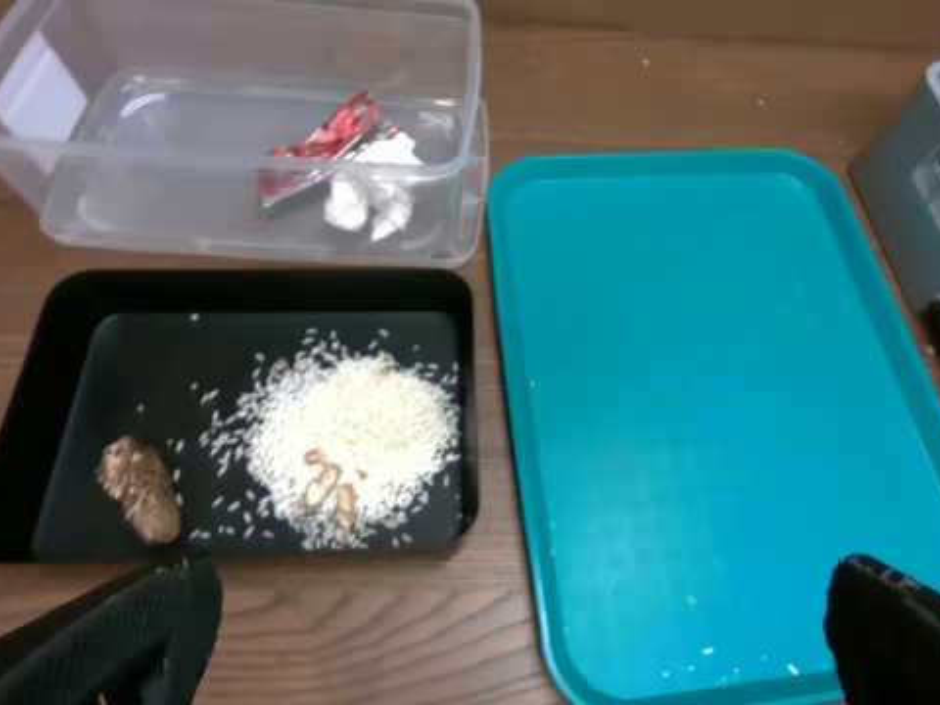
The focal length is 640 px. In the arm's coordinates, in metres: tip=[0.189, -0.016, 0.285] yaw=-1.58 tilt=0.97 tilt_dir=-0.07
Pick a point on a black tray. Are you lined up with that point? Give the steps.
Black tray: at (122, 345)
Where the gripper would land if it went straight down: (469, 673)
Error right in the picture ≈ -0.244 m
Error up in the picture ≈ 0.192 m
Picture right, in the arm's axes = (cos(yaw), sin(yaw)) = (cos(-1.58), sin(-1.58)) = (-0.009, -1.000)
Picture up, in the arm's axes = (-sin(yaw), cos(yaw)) = (1.000, -0.009)
Move = error right × picture right + error up × picture up = -0.244 × (-0.009, -1.000) + 0.192 × (1.000, -0.009) = (0.194, 0.242) m
Goal = tip + move = (0.189, -0.016) + (0.194, 0.242) = (0.383, 0.226) m
Distance to move = √(0.194² + 0.242²) = 0.310 m
Lined up (within 0.02 m)? 0.310 ≥ 0.02, so no
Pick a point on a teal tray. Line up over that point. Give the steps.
Teal tray: at (735, 447)
Where the gripper would land if it went straight down: (469, 673)
Error right in the picture ≈ 0.173 m
Error up in the picture ≈ 0.142 m
Picture right, in the arm's axes = (cos(yaw), sin(yaw)) = (cos(-1.58), sin(-1.58)) = (-0.009, -1.000)
Picture up, in the arm's axes = (-sin(yaw), cos(yaw)) = (1.000, -0.009)
Move = error right × picture right + error up × picture up = 0.173 × (-0.009, -1.000) + 0.142 × (1.000, -0.009) = (0.140, -0.174) m
Goal = tip + move = (0.189, -0.016) + (0.140, -0.174) = (0.329, -0.190) m
Distance to move = √(0.140² + (-0.174)²) = 0.223 m
Lined up before the move (within 0.02 m)? 0.223 ≥ 0.02, so no
